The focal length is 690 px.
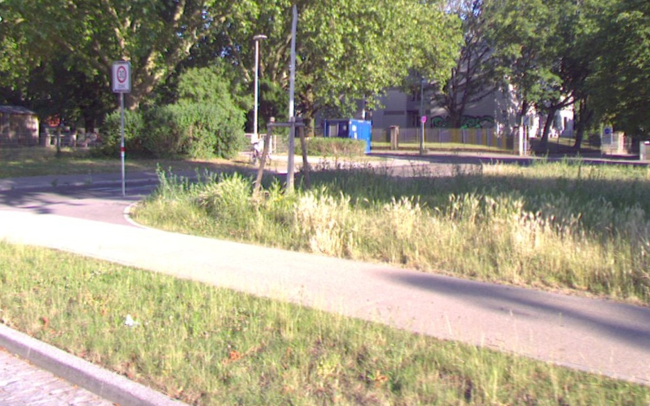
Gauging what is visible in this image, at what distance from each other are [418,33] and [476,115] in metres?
30.5

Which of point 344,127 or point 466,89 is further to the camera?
point 466,89

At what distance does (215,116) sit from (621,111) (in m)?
18.7

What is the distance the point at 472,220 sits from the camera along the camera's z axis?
7921 millimetres

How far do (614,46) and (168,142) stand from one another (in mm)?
19668

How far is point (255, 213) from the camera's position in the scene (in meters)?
9.69

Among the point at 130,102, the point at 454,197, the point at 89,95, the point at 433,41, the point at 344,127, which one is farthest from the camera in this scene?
the point at 89,95

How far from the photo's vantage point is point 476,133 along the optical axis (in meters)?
68.8

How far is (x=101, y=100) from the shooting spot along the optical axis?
5315 cm

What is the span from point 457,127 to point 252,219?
55549 millimetres

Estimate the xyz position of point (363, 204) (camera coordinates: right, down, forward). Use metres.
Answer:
(0.54, 0.00, 9.68)

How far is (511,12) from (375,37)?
74.2ft

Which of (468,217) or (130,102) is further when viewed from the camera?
(130,102)

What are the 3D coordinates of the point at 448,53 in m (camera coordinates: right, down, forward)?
(8.73, -10.20, 47.55)

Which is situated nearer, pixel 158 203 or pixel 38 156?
pixel 158 203

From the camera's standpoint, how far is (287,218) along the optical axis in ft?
30.7

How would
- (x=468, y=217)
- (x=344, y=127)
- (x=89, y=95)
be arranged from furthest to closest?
(x=89, y=95) → (x=344, y=127) → (x=468, y=217)

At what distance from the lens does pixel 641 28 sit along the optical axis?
2697 centimetres

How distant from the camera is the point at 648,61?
28717 millimetres

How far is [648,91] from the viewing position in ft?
92.1

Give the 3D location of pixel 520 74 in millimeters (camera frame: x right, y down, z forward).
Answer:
(15316, -9722, 52840)

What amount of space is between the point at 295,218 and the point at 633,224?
163 inches

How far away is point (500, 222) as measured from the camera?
305 inches
